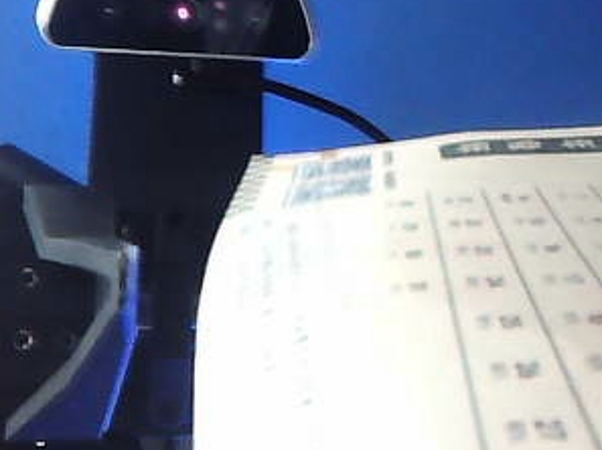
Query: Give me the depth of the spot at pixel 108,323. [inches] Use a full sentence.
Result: The spot at pixel 108,323 appears at a camera distance of 7.3in.
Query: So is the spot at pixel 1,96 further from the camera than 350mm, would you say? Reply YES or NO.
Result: YES
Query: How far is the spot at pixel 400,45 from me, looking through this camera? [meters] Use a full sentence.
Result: The spot at pixel 400,45 lies at roughly 0.566m from the camera.
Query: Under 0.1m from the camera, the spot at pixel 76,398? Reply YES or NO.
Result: NO
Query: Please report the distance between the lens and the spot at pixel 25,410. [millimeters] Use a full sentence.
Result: Along the camera's viewing axis, the spot at pixel 25,410 is 217mm out.
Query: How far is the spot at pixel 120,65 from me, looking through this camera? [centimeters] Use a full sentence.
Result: In this image, the depth of the spot at pixel 120,65 is roughly 25.9cm.
